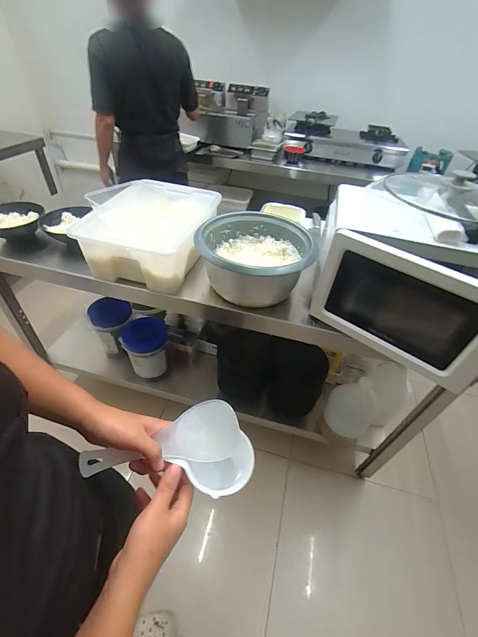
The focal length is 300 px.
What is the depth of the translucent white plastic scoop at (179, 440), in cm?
36.1
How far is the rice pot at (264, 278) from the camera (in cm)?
77.4
